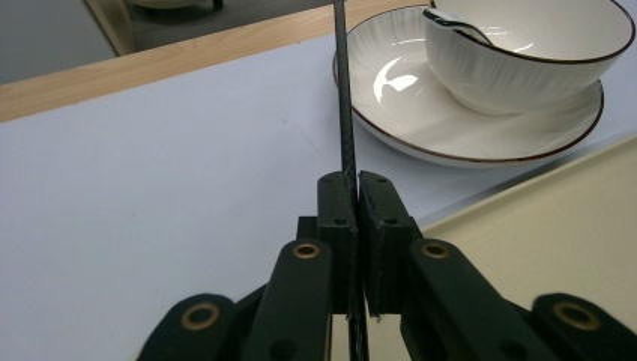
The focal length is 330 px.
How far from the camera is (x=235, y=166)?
223 mm

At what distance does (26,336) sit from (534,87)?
0.294 meters

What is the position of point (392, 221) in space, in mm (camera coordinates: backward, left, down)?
(-77, -18, 10)

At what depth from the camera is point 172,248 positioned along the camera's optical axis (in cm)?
18.8

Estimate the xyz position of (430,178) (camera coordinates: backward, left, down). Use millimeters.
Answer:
(-211, -72, -2)

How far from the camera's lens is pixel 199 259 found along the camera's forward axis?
0.183 meters

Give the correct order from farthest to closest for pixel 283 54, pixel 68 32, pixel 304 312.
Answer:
1. pixel 68 32
2. pixel 283 54
3. pixel 304 312

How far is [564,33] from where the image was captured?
0.720 ft

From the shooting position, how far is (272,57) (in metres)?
0.299

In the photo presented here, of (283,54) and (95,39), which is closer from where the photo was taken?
(283,54)

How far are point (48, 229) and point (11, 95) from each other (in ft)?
0.676

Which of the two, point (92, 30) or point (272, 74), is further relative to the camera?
point (92, 30)

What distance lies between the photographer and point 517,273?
0.168m

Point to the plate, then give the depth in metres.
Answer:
(467, 143), 0.217 metres

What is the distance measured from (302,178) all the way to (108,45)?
1284mm

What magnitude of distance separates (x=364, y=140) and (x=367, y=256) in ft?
0.522

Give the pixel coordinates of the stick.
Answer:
(343, 91)

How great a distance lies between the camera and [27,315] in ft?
0.551

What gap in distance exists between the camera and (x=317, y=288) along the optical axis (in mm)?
59
